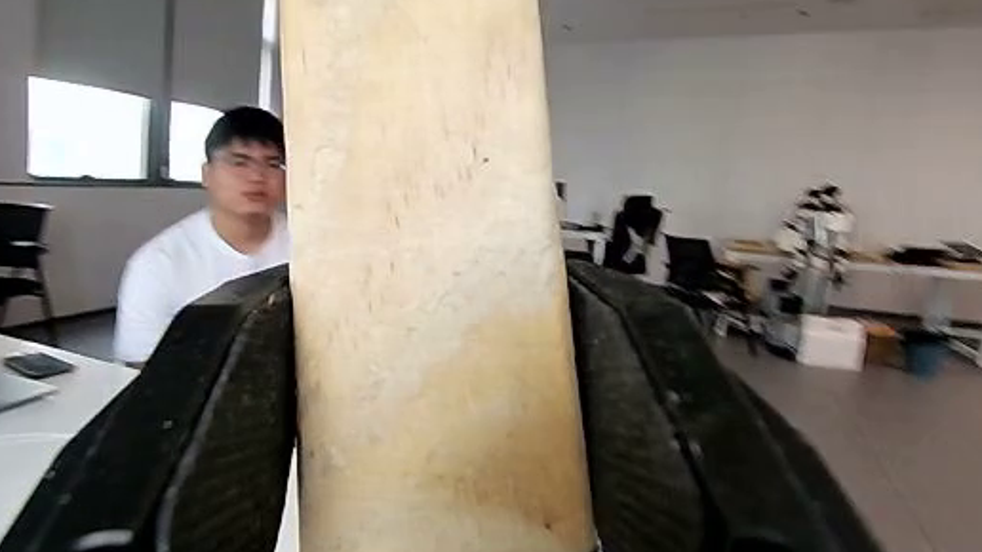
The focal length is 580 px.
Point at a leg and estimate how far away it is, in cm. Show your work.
Location: (415, 29)
Edges: (290, 206), (552, 197)
Apparent size = √((552 − 290)² + (206 − 197)²) = 262 px
Real size ≈ 3.6 cm
Distance = focal length × real size ÷ apparent size = 580 × 3.6 ÷ 262 = 8.0 cm
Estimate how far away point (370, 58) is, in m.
0.082
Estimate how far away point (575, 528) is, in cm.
7.3
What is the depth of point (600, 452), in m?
0.071
